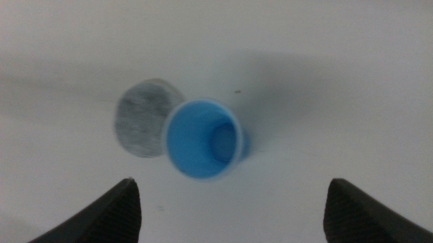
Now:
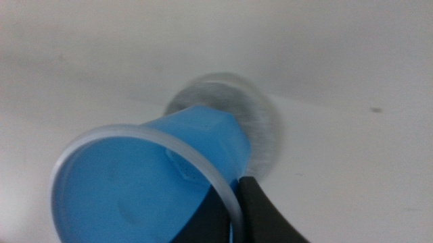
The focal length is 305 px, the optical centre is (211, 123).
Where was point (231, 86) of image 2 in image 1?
[159, 86]
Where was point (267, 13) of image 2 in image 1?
[181, 46]
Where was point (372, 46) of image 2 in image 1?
[234, 58]
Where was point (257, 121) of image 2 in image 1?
[173, 105]
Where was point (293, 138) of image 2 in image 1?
hidden
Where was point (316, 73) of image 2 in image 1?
[206, 76]
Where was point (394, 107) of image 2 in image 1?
[247, 91]
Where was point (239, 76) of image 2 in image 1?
[165, 81]
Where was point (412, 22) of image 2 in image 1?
[253, 44]
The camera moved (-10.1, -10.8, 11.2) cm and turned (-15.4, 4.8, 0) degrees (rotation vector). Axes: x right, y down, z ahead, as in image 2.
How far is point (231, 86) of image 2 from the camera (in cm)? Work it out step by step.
In image 1: (159, 86)
Lens distortion: small
With the camera's turn undone = (159, 86) rotated by (15.4, -4.8, 0) degrees = (127, -4)
Disparity in x = 127 - 231 = -104 px
Pixels from centre = 127 - 211 = -84 px
Depth = (focal length * move right - pixels from centre * move ahead) / disparity = (305 * (-10.1) - (-84) * 11.2) / (-104) = (-3080.5 - (-940.8)) / (-104) = -2139.7 / (-104) = 20.6 cm
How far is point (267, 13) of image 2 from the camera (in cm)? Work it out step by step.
In image 1: (181, 46)
Lens distortion: small
With the camera's turn undone = (181, 46) rotated by (15.4, -4.8, 0) degrees = (150, -52)
Disparity in x = 150 - 267 = -117 px
Pixels from centre = 150 - 211 = -61 px
Depth = (focal length * move right - pixels from centre * move ahead) / disparity = (305 * (-10.1) - (-61) * 11.2) / (-117) = (-3080.5 - (-683.2)) / (-117) = -2397.3 / (-117) = 20.5 cm
